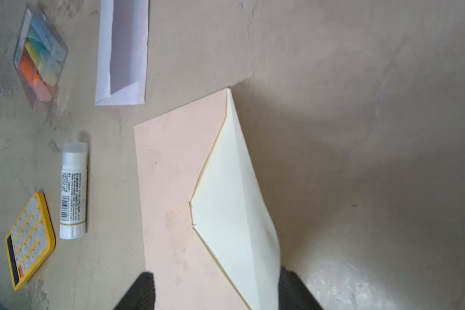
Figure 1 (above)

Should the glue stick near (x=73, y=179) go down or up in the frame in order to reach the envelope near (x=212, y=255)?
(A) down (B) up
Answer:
(A) down
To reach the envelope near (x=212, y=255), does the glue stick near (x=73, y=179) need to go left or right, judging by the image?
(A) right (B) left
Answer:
(A) right
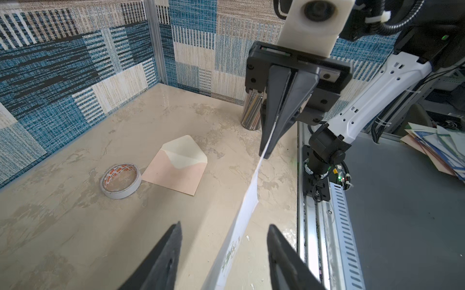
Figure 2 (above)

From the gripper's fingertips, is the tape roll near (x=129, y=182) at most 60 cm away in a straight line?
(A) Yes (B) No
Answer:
(A) Yes
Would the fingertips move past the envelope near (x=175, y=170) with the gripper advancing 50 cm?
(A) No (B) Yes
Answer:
(B) Yes
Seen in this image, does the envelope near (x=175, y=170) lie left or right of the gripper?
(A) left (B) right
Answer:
(A) left
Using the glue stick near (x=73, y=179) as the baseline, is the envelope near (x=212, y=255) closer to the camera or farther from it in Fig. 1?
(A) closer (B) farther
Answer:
(A) closer
